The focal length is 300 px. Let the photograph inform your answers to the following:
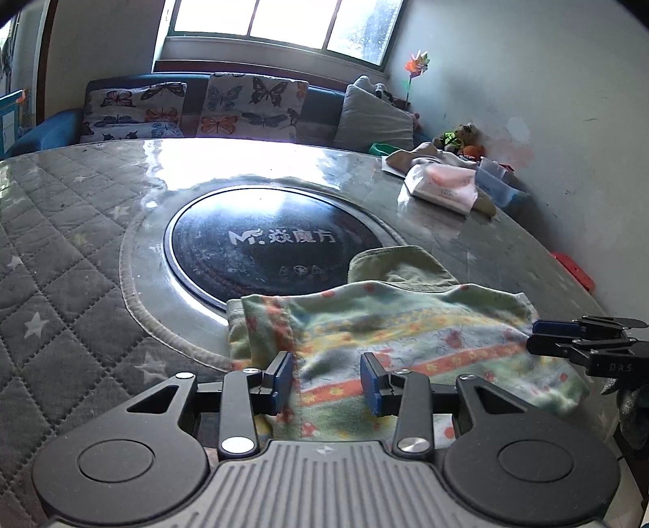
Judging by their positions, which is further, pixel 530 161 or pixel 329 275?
pixel 530 161

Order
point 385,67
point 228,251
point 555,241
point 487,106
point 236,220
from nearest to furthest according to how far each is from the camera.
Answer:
1. point 228,251
2. point 236,220
3. point 555,241
4. point 487,106
5. point 385,67

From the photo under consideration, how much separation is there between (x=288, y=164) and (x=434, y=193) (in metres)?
0.253

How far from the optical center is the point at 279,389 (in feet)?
0.350

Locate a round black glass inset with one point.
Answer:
(267, 243)

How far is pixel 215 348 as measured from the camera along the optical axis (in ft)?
0.596

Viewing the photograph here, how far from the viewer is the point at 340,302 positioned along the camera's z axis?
21.6 cm

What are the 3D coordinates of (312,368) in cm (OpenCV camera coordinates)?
(-0.8, 4.6, 16.3)

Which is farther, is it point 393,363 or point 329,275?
point 329,275

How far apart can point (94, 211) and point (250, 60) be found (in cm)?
233.6

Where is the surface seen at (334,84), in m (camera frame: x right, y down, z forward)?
(0.061, -1.615, 2.038)

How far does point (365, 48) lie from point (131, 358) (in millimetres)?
3140

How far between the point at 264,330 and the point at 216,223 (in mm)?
161

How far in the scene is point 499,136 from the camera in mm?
1568

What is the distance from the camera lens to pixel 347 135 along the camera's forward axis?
5.843 feet

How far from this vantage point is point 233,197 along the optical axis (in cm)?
33.7

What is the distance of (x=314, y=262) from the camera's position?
28.3 centimetres

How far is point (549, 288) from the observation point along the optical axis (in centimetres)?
39.5

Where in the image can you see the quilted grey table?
(61,252)
